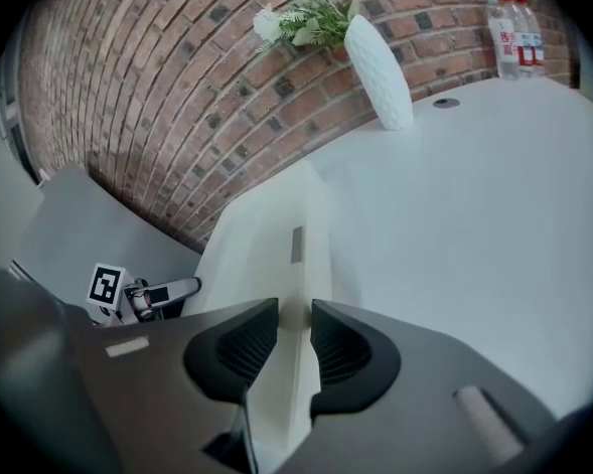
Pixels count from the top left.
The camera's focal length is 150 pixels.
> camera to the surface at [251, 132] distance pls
The camera is 13 in from the surface at [251, 132].
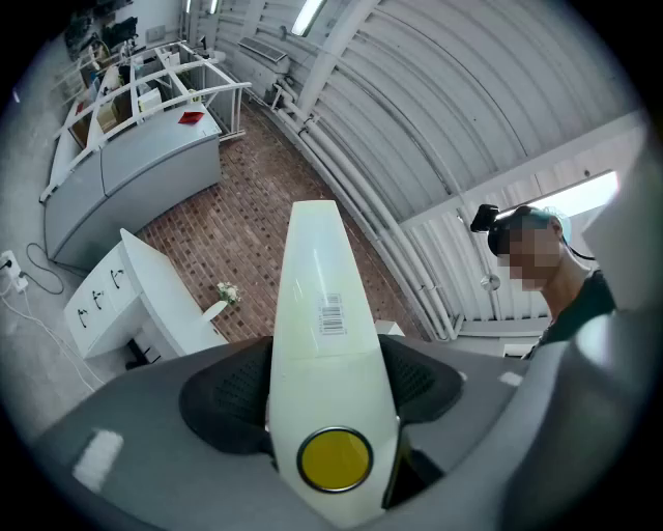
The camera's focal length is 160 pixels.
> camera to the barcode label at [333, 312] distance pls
The camera is 4 in from the barcode label at [333, 312].
